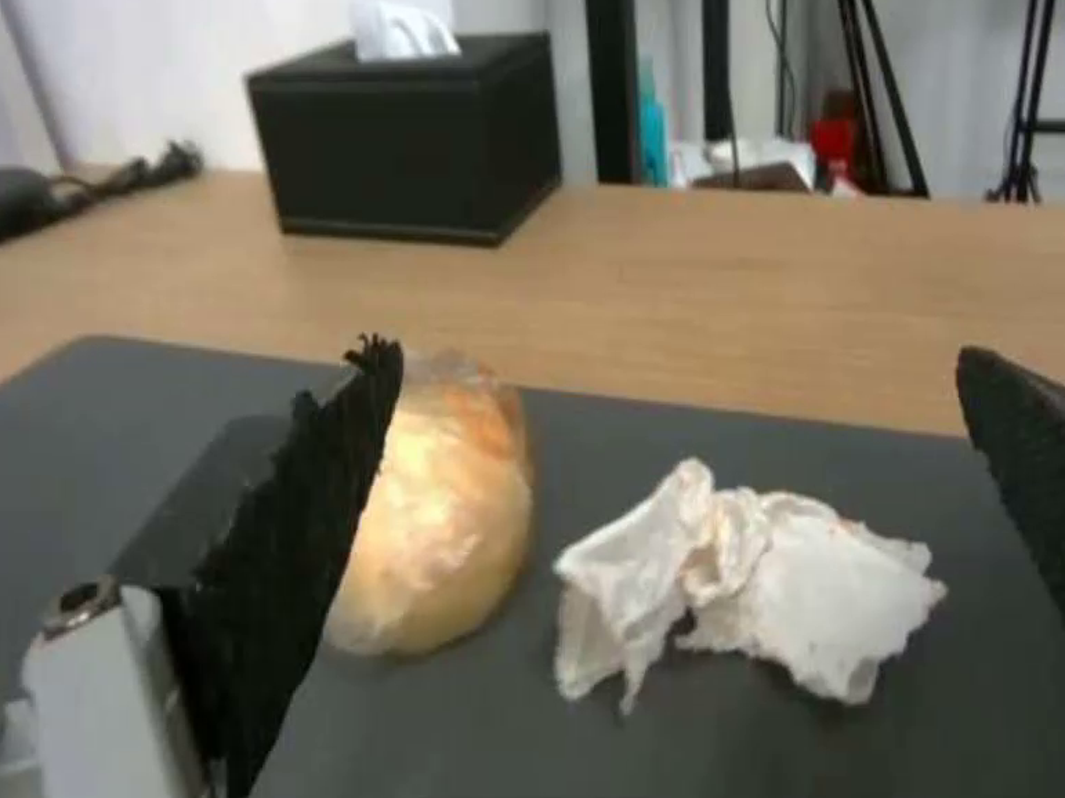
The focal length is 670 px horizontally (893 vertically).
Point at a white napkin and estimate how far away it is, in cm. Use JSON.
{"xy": [786, 583], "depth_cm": 21.4}
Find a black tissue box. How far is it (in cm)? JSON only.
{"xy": [435, 148], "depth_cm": 48.3}
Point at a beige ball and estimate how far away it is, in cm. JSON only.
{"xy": [441, 546], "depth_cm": 22.4}
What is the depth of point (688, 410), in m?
0.314
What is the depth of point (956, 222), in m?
0.444
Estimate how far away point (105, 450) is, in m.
0.334
